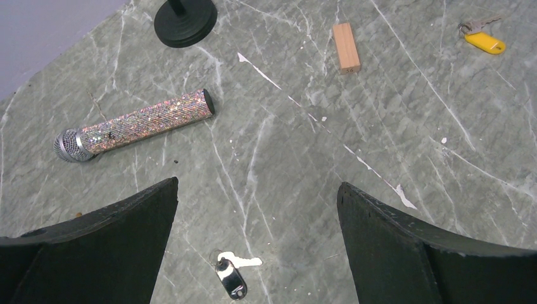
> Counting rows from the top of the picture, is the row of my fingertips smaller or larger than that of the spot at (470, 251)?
smaller
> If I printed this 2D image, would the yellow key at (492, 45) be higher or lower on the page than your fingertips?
higher
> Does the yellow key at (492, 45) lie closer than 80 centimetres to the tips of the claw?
yes
